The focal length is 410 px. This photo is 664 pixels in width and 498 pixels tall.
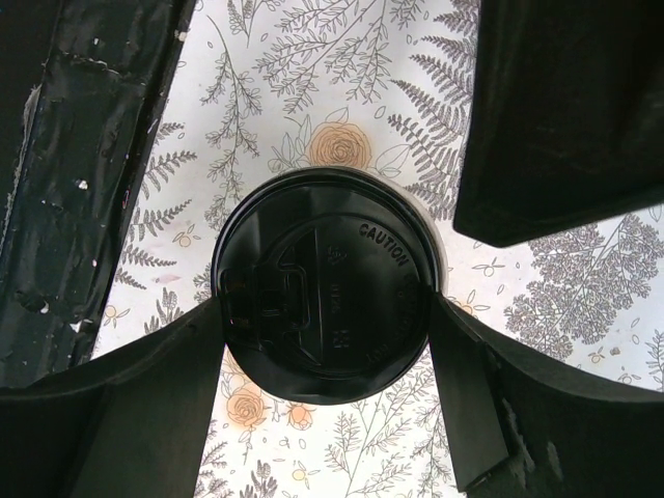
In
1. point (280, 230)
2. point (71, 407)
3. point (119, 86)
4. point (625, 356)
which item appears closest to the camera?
point (71, 407)

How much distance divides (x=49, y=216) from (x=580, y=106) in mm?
309

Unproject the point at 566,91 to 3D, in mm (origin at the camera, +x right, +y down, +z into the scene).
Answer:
(35, -24, 61)

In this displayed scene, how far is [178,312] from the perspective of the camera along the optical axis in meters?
0.278

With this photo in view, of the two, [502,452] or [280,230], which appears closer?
[502,452]

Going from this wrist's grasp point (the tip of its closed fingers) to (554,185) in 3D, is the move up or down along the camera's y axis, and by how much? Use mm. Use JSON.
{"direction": "up", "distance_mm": 31}

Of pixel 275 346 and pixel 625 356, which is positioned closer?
pixel 275 346

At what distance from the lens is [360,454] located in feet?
0.967

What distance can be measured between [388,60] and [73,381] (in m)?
0.240

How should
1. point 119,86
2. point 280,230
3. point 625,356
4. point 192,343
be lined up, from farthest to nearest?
point 625,356, point 119,86, point 280,230, point 192,343

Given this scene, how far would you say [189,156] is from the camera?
0.261 meters

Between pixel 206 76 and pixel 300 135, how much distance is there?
0.068m

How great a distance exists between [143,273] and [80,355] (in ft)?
0.262

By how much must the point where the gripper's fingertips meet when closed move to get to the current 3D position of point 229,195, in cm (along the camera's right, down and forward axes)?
(-6.5, -5.7, 11.5)

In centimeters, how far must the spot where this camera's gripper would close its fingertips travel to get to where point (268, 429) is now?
18.4

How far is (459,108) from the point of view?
0.254 m

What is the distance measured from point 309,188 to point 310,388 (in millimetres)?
71

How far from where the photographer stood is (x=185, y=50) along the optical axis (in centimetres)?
24.9

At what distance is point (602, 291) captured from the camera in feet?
0.894

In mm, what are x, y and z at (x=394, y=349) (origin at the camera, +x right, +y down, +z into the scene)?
(22, 34, 147)

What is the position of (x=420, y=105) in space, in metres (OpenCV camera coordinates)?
(0.055, -0.093, 0.254)

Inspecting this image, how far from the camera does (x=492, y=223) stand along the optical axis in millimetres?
84

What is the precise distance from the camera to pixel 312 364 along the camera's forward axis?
145mm

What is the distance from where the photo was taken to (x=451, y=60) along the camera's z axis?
9.82 inches

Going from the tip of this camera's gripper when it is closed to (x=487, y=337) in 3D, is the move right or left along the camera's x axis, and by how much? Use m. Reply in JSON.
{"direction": "right", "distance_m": 0.041}

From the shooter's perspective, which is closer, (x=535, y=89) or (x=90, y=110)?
(x=535, y=89)

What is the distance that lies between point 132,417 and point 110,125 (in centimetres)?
24.1
